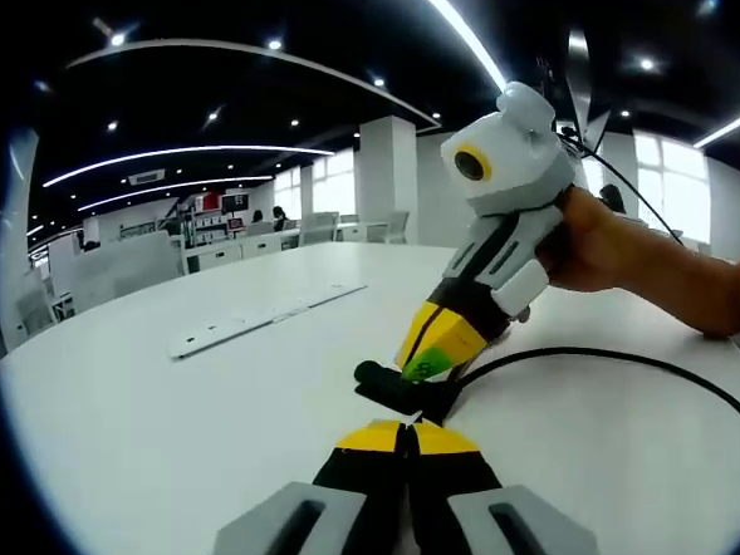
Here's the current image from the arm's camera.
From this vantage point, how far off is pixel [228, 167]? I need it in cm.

563.9 cm

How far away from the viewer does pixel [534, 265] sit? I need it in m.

0.118 m

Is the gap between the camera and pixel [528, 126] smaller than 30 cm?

yes

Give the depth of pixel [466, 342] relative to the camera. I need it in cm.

13.1 cm

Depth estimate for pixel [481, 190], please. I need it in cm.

14.5 cm

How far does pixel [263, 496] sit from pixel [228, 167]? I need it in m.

7.231 m

